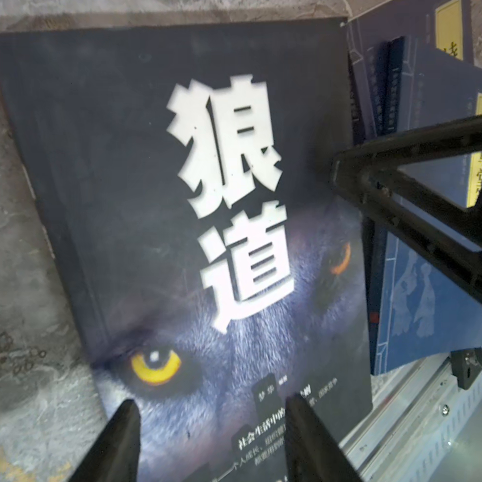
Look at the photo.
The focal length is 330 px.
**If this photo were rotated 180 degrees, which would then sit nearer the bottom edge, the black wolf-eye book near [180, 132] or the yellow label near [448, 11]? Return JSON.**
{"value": "the yellow label"}

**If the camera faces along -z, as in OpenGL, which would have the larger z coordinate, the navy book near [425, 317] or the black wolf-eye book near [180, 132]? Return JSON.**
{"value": "the black wolf-eye book"}

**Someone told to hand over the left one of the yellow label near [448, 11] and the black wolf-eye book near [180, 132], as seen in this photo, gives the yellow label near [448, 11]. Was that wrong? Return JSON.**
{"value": "yes"}

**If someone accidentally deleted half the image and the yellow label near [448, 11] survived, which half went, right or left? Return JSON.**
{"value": "left"}

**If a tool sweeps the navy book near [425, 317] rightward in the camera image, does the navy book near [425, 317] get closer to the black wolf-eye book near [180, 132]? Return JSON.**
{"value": "no"}

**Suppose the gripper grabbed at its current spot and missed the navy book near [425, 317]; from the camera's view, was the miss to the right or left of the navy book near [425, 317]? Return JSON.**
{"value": "left"}

